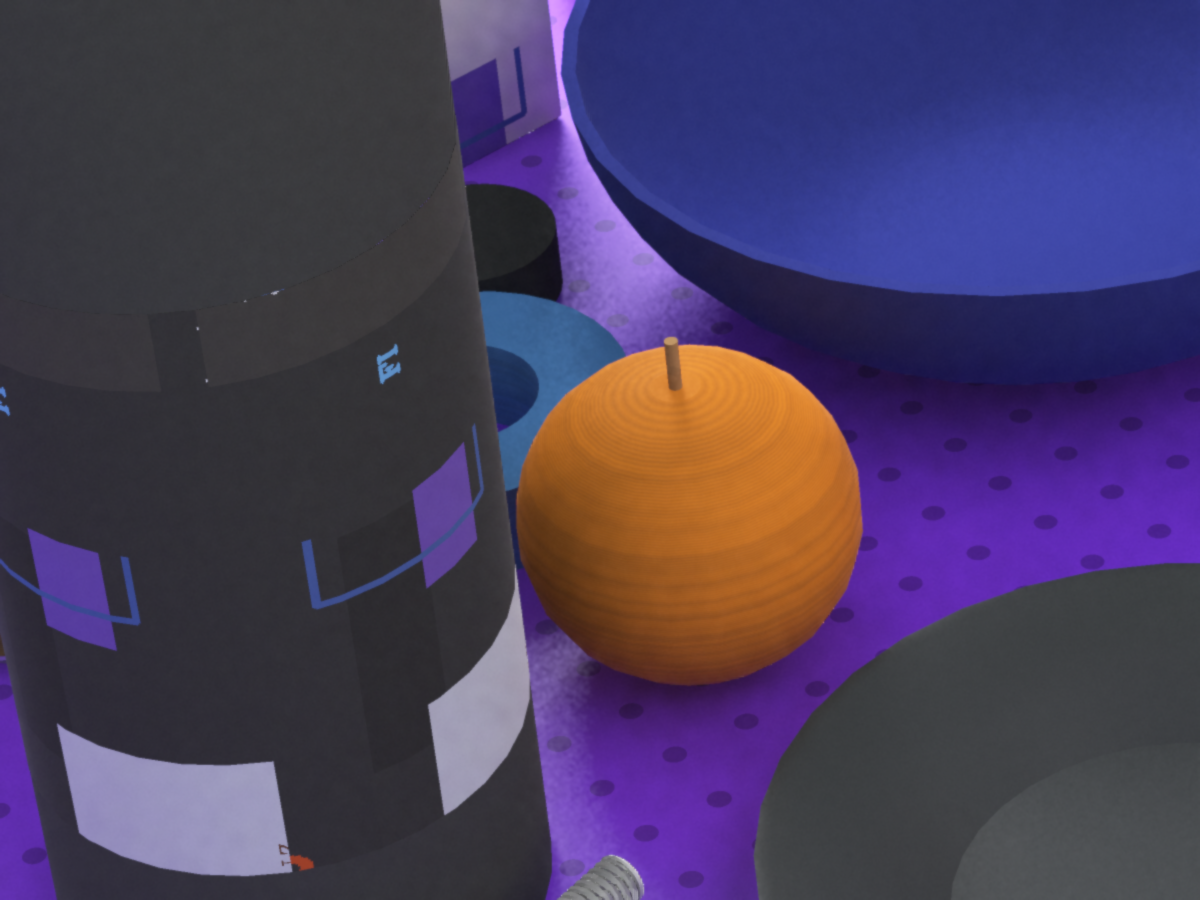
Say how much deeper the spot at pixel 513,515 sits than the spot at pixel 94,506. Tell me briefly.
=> The spot at pixel 513,515 is farther by 159 mm.
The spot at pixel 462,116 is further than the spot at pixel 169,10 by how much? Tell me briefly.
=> About 329 mm further away.
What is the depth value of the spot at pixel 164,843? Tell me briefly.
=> Depth: 864 mm.
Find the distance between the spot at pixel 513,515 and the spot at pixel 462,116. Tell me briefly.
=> My estimate is 140 mm.
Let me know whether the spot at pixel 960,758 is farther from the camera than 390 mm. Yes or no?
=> yes
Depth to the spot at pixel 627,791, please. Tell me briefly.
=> Around 934 mm.
